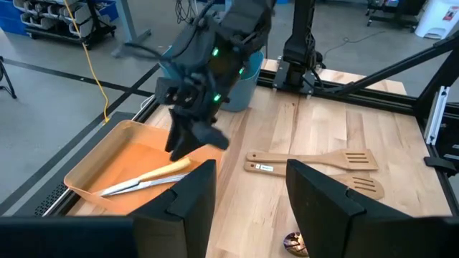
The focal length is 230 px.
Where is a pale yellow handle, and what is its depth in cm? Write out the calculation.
Location: (173, 168)
Edge pixels: (140, 180), (190, 160)
Span in pixels = √((190 - 140)² + (180 - 160)²) = 54 px
Physical span ≈ 11.2 cm
Depth = focal length · physical span / span in pixels = 230 · 11.2 / 54 = 47.7 cm
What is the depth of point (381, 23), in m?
3.518
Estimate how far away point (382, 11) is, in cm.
352.6
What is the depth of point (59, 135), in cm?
173.3
